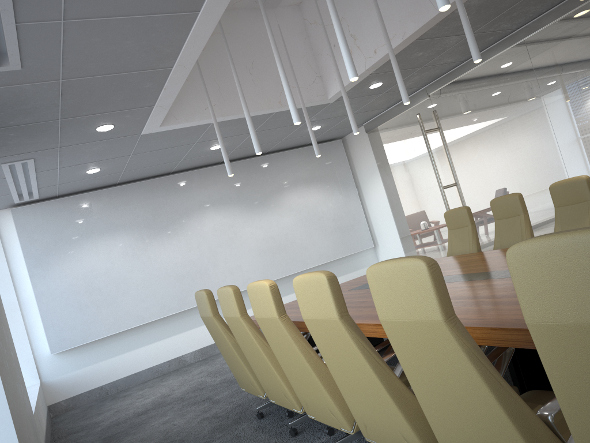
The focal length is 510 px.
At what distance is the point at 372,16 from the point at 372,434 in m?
5.12

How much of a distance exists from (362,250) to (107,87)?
23.8ft

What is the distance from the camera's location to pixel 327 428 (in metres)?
4.15

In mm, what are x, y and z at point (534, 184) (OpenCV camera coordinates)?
(3509, -543, 7472)

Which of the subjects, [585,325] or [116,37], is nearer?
[585,325]

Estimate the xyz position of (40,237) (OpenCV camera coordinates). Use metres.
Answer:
(-4.21, 0.27, 8.46)

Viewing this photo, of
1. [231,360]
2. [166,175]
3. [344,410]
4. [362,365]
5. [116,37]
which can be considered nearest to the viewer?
[362,365]

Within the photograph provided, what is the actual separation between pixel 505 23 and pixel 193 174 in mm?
5848

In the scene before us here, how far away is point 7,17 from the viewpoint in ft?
10.7

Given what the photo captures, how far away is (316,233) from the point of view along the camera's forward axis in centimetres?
1065

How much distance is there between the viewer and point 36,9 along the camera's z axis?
3283 mm

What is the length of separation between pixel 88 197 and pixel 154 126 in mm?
3150

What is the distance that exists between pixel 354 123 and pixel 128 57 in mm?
2830

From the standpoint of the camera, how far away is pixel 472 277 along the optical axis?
4184mm

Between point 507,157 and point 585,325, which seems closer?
point 585,325

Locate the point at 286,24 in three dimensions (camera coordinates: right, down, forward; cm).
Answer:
(-13, -293, 760)

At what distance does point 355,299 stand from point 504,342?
2.40m

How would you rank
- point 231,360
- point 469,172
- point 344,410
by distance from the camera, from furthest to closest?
point 469,172 > point 231,360 > point 344,410

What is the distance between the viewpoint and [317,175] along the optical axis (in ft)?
35.7

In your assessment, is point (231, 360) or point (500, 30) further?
point (500, 30)

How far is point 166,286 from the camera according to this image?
9191mm

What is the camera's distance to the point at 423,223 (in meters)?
9.79

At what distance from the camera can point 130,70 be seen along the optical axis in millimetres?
4622
